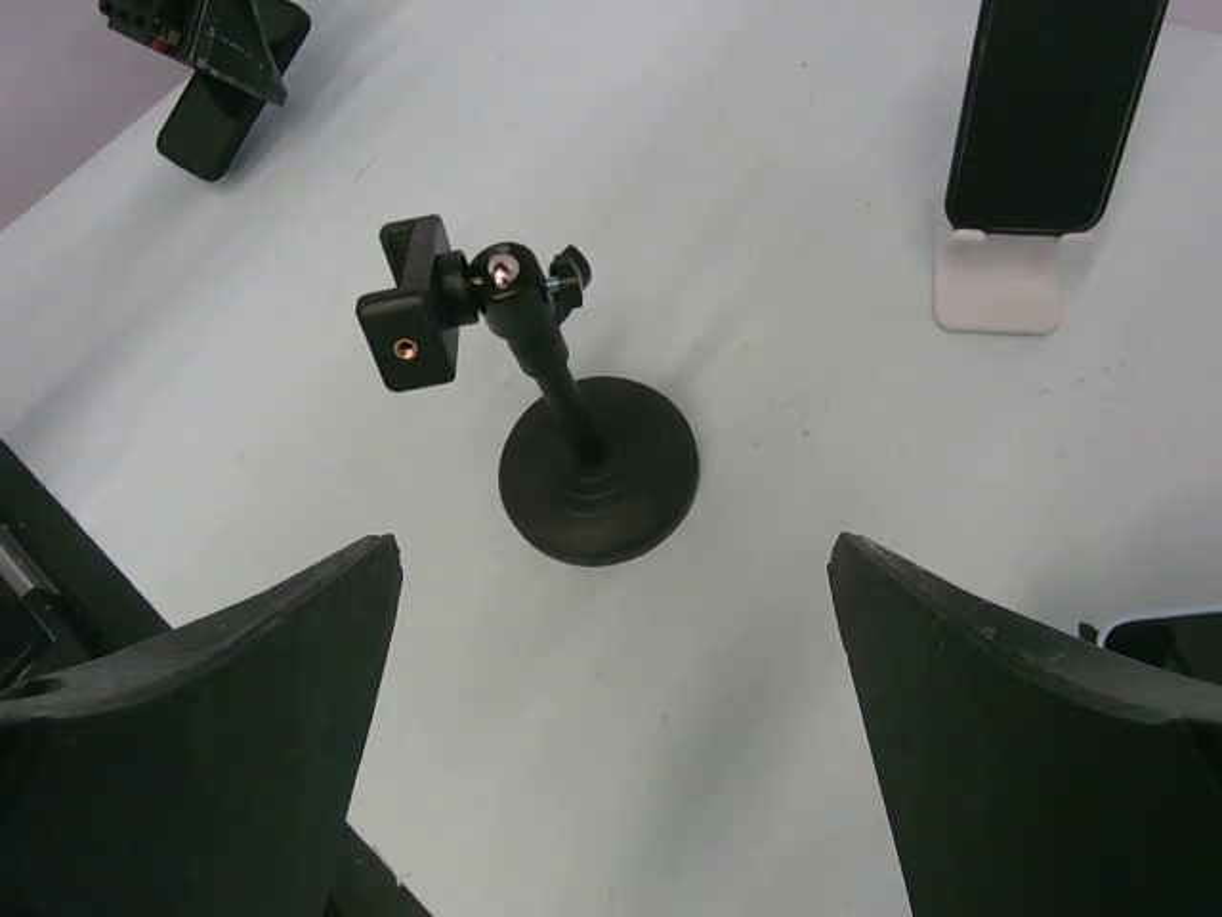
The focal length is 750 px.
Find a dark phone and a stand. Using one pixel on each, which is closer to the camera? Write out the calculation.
Dark phone: at (1058, 65), depth ≈ 33.9 cm
Stand: at (600, 463), depth ≈ 40.6 cm
Compare the depths: 33.9 < 40.6
Closer to the camera: dark phone
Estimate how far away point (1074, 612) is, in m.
0.350
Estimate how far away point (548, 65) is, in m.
0.583
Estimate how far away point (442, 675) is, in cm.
39.1
